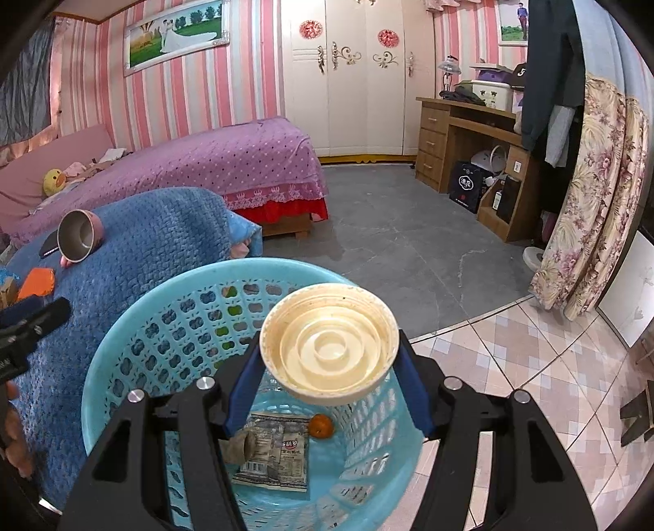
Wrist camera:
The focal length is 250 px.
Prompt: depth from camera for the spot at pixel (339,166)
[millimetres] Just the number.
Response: 2328

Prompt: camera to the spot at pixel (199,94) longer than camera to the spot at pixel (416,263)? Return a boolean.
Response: true

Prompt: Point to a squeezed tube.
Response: no squeezed tube in view

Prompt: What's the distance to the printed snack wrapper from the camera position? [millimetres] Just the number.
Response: 261

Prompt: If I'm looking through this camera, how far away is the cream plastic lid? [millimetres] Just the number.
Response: 105

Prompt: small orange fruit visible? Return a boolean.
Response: true

